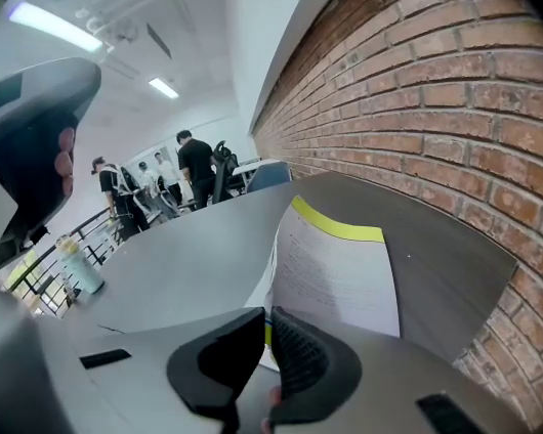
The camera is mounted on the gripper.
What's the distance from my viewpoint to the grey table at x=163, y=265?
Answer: The grey table at x=163, y=265 sits 14.4 in from the camera.
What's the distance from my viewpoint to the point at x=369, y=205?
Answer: The point at x=369, y=205 sits 15.5 in from the camera.
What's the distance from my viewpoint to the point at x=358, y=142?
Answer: The point at x=358, y=142 sits 21.4 in from the camera.
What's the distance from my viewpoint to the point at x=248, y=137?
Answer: The point at x=248, y=137 sits 176.8 in from the camera.
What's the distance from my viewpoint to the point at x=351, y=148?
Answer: The point at x=351, y=148 sits 23.4 in from the camera.
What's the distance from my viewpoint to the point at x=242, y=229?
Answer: The point at x=242, y=229 sits 17.3 in from the camera.
